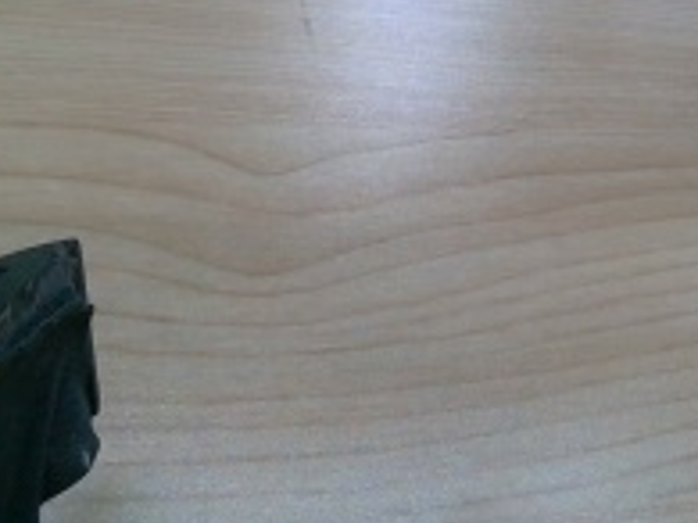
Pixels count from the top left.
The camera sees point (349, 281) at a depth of 143 mm.
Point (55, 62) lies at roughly 167 mm from the camera.
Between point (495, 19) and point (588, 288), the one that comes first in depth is point (588, 288).
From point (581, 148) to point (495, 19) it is 49 mm.
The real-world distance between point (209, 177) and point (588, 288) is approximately 77 mm.
